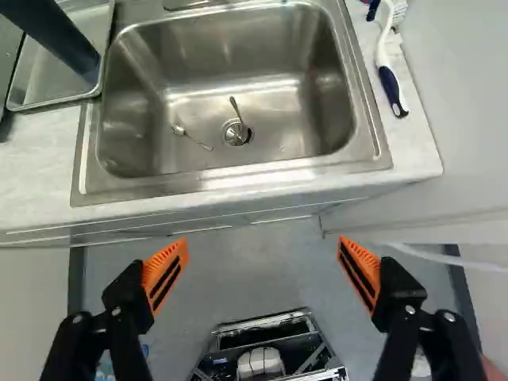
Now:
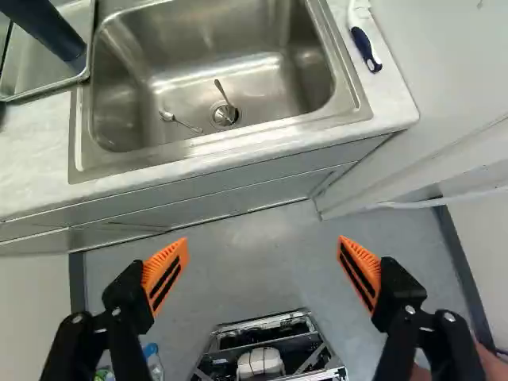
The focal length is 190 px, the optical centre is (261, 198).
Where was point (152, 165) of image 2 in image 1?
[157, 196]
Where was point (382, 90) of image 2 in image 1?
[406, 137]
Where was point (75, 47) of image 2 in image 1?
[88, 59]
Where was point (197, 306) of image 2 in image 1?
[191, 313]
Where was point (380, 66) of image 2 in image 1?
[407, 112]
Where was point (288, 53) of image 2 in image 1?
[308, 78]
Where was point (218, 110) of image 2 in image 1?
[230, 128]
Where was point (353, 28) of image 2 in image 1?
[381, 68]
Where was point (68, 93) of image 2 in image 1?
[78, 107]
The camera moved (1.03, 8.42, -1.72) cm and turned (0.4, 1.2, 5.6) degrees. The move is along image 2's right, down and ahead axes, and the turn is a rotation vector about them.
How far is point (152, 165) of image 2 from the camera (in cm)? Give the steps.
Same point in image 1: (157, 196)
Lens distortion: small
Without the rotation = (157, 196) rotated by (-0.4, -1.2, -5.6) degrees = (152, 208)
Disparity in y = 208 - 165 = 43 px
Pixels from centre = 208 - 198 = 10 px
Depth = (focal length · move down - pixels from centre · move ahead) / disparity = (190 · 8.42 - 10 · (-1.72)) / 43 = (1599.8 - (-17.2)) / 43 = 1617 / 43 = 37.6 cm
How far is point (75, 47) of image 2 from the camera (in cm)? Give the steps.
Same point in image 1: (88, 59)
Lens distortion: too large to triangulate
Estimated depth ≈ 41.7 cm
